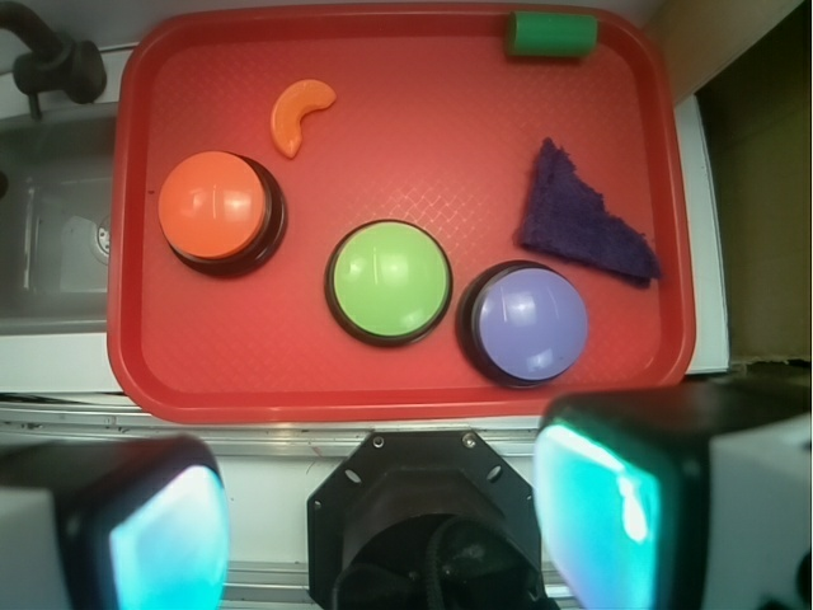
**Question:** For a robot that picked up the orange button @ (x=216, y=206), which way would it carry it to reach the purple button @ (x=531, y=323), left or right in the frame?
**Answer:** right

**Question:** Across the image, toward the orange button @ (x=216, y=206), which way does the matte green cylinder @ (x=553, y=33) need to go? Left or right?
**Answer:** left

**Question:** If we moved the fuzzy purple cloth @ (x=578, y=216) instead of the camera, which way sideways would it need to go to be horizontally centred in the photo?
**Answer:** left

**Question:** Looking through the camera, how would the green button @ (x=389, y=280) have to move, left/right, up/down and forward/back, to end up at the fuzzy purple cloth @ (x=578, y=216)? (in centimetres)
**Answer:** 13.0 right; 4.6 up; 2.2 forward

